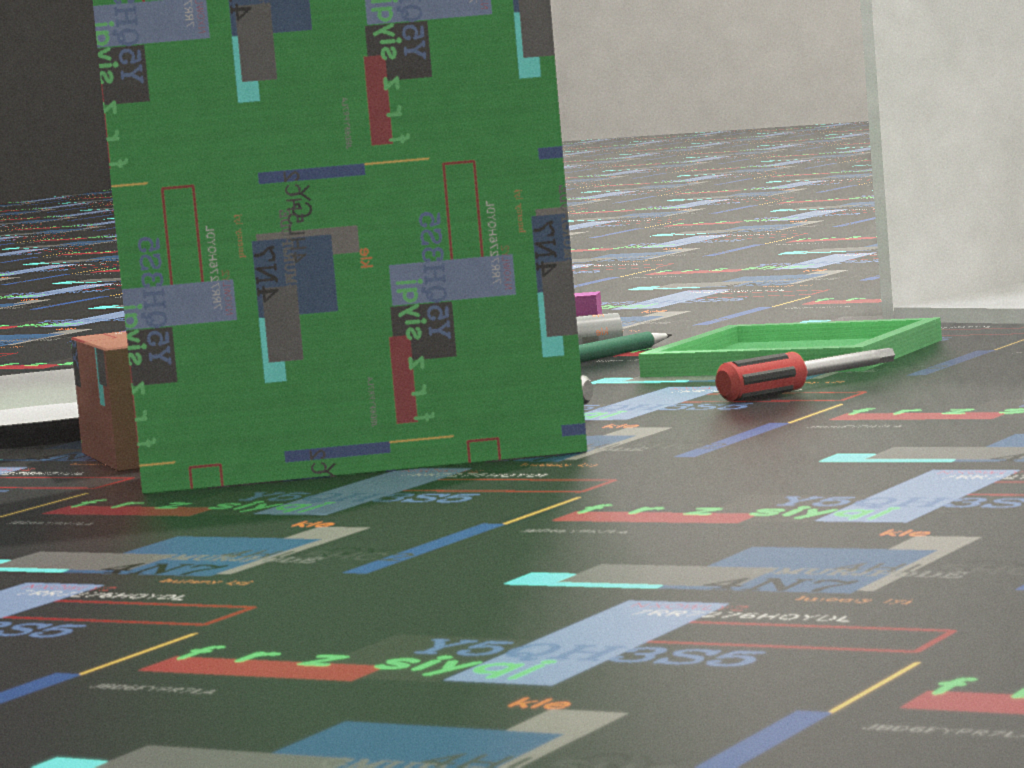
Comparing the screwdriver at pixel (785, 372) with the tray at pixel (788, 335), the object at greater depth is the tray.
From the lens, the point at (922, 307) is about 1.62 m away.
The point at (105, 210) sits 4.03 m from the camera.
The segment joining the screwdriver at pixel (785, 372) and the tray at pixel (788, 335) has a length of 0.21 m.
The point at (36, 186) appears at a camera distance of 4.71 m.
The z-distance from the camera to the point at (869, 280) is 1.91 m.
